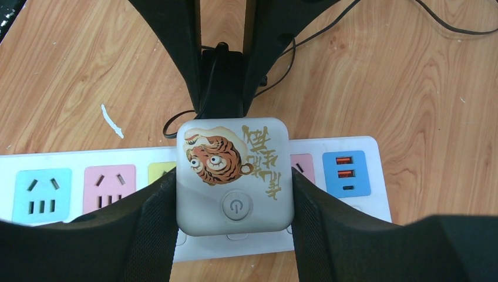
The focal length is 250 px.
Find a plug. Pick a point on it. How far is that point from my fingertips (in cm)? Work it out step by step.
Where the fingertips would meet: pixel (236, 172), depth ≈ 14.9 cm
Plug: pixel (109, 180), depth ≈ 19.6 cm
Forward = object depth - fingertip depth = 19.6 - 14.9 = 4.7 cm
Right of the fingertips ≈ -10.1 cm
Down from the fingertips ≈ 1.3 cm
Distance = sqrt(forward^2 + right^2 + down^2) = sqrt(4.7^2 + (-10.1)^2 + 1.3^2) = 11.2 cm
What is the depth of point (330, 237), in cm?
7.3
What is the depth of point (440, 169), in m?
0.229
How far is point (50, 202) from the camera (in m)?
0.190
